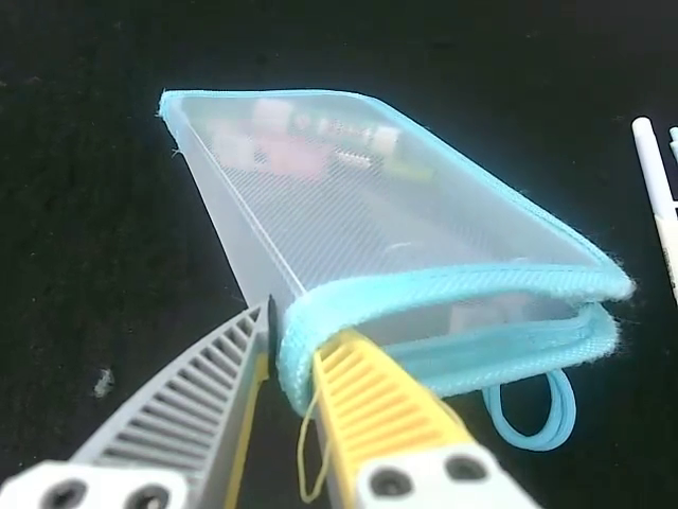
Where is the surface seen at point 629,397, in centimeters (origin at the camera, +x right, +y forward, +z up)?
(16.1, 26.6, -8.2)

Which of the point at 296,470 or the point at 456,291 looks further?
the point at 296,470

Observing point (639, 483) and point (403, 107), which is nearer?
point (639, 483)

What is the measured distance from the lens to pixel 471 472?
80 mm

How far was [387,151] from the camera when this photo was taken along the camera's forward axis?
0.263m

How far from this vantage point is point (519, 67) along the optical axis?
15.63 inches

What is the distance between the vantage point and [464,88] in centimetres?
38.3

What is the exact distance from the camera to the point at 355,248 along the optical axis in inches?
8.13

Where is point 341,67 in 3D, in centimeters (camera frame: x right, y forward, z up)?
(0.2, 39.0, 14.8)

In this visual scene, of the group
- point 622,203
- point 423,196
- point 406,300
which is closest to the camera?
point 406,300

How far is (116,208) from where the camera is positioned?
1.031ft

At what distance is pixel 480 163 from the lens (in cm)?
34.5

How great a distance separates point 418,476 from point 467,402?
0.198 metres

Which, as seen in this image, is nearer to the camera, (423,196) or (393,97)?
(423,196)

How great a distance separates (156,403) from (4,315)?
24.0cm

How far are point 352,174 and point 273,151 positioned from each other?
0.043 m

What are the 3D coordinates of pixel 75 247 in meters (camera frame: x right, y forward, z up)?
(-0.164, 0.299, 0.001)

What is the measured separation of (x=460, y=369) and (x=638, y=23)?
0.441m

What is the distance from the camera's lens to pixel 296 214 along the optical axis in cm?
21.7

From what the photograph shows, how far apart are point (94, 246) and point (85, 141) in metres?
0.089

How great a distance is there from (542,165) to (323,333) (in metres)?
0.287

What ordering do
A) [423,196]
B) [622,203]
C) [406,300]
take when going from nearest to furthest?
1. [406,300]
2. [423,196]
3. [622,203]

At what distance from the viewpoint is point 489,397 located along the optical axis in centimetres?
26.1
